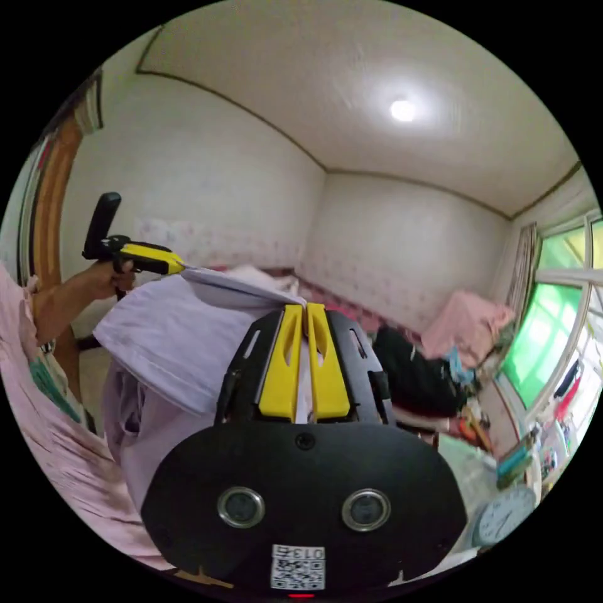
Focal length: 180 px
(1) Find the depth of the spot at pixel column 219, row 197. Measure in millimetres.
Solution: 1849 mm.
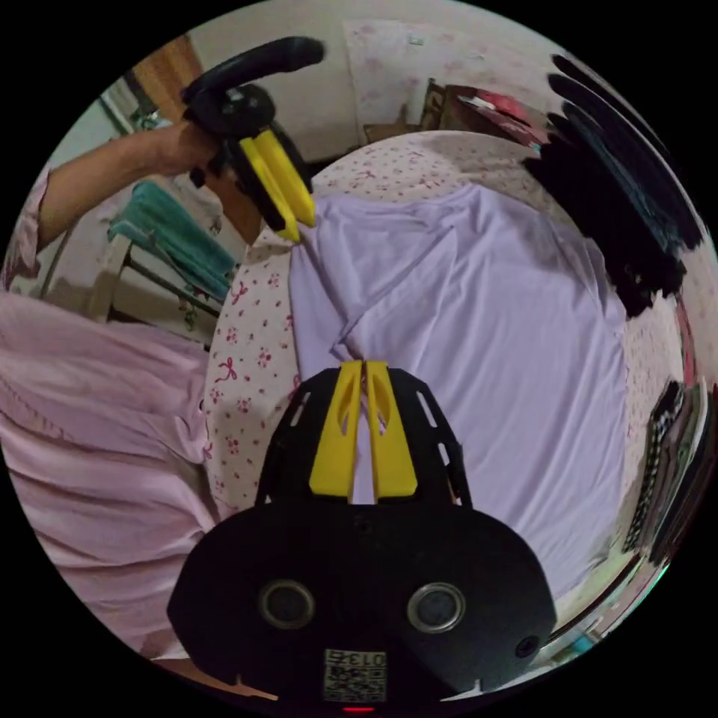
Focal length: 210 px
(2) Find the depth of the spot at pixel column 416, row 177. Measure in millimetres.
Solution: 277 mm.
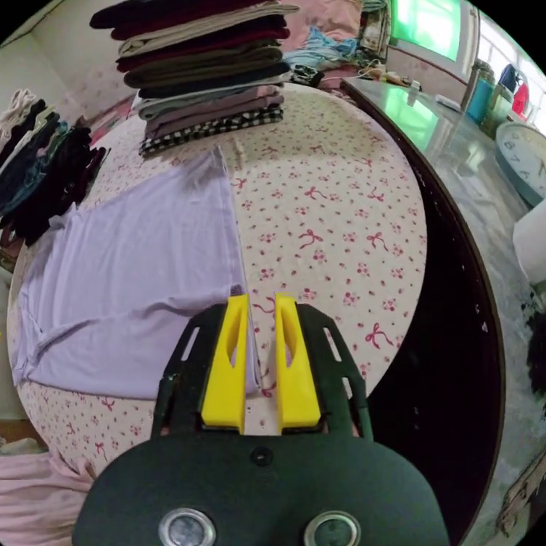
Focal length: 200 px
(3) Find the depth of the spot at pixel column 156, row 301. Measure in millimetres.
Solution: 295 mm.
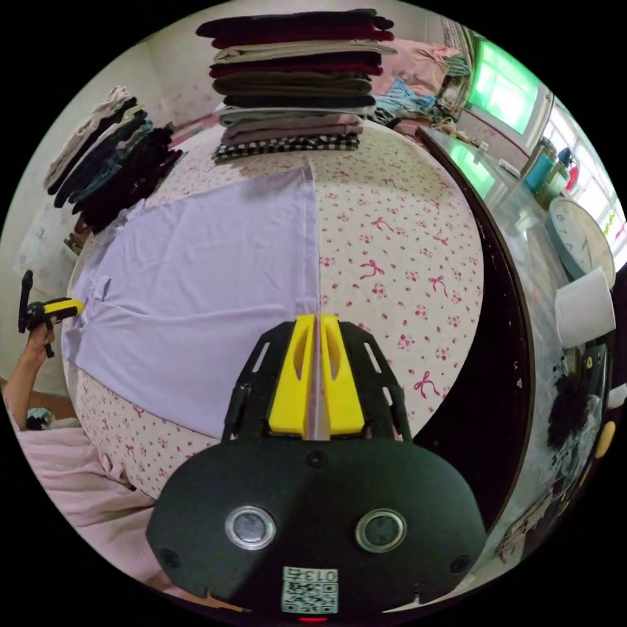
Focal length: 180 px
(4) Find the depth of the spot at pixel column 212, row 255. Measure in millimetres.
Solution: 274 mm.
